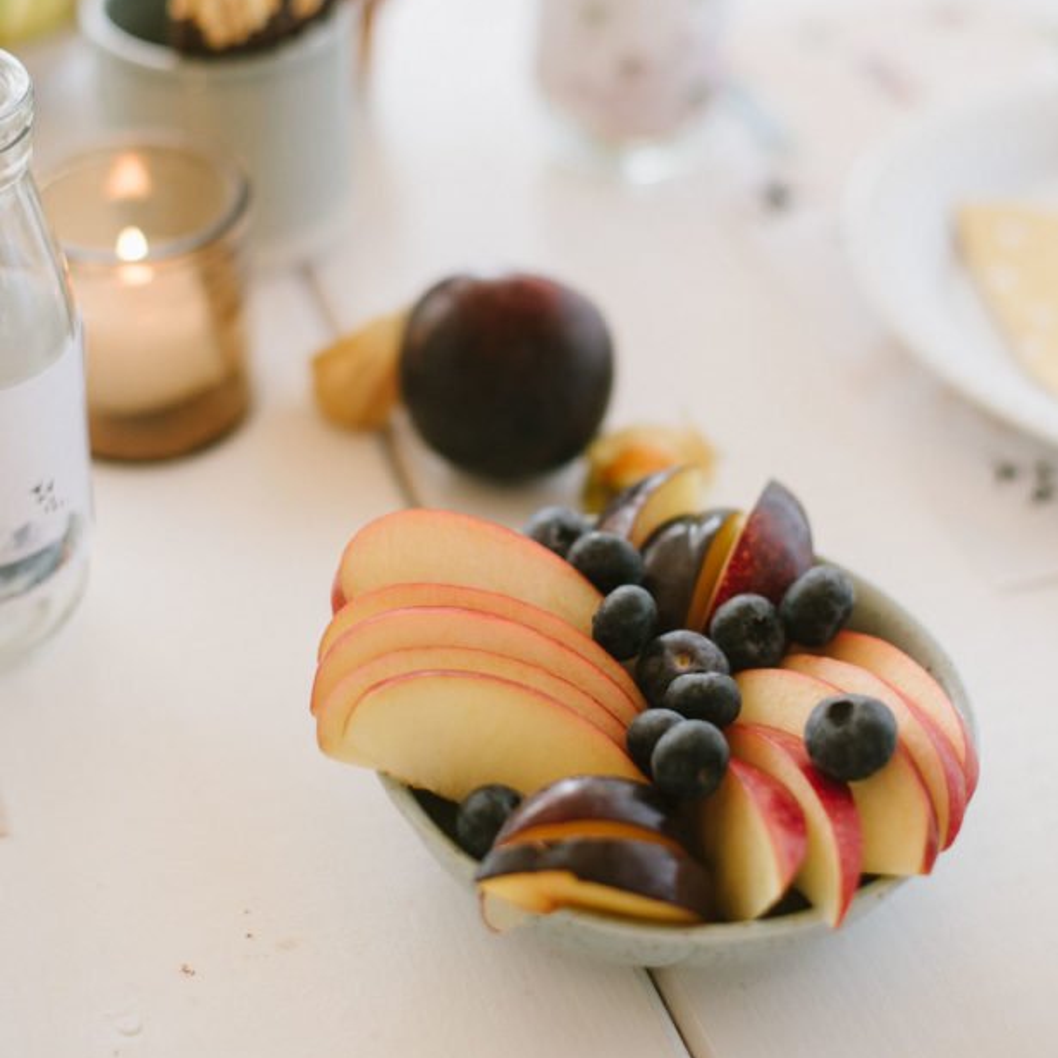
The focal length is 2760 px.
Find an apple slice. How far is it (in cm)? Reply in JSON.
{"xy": [465, 635], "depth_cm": 58.2}
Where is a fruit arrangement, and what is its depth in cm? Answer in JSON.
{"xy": [644, 709], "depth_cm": 59.5}
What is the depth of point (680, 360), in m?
0.760
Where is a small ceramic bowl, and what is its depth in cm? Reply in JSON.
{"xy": [702, 934], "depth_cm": 55.7}
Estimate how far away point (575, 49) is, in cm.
82.2
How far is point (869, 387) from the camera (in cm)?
75.6
